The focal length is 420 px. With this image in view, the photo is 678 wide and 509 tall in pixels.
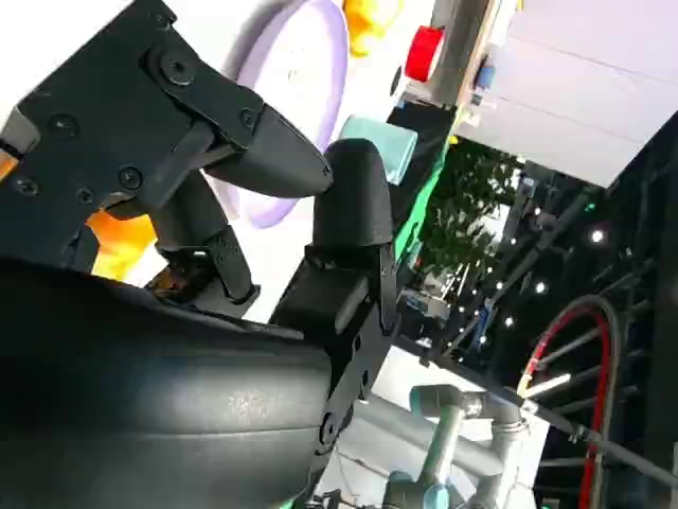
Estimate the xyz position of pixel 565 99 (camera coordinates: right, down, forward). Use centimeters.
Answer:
(113.3, -80.0, 206.4)

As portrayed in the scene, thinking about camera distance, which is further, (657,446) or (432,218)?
(432,218)

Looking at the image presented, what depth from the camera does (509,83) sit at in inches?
82.21

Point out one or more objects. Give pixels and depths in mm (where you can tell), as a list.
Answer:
- orange bread [125,239]
- plate [302,64]: 365 mm

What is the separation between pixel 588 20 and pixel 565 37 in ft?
0.335

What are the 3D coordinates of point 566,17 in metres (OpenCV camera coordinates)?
(0.970, -1.032, 1.757)

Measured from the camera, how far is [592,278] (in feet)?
14.174

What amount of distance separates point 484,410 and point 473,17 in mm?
1767

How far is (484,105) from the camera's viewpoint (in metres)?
2.250

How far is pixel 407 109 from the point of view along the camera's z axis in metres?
1.154

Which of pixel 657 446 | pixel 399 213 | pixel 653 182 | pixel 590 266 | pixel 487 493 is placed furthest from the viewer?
pixel 590 266

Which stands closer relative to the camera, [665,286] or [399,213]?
[399,213]

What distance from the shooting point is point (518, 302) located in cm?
471.3

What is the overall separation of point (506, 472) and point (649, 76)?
1840mm

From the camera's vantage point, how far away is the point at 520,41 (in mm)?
1895

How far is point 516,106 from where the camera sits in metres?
2.186

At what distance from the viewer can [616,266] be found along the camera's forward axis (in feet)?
12.804

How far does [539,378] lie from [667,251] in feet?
7.620
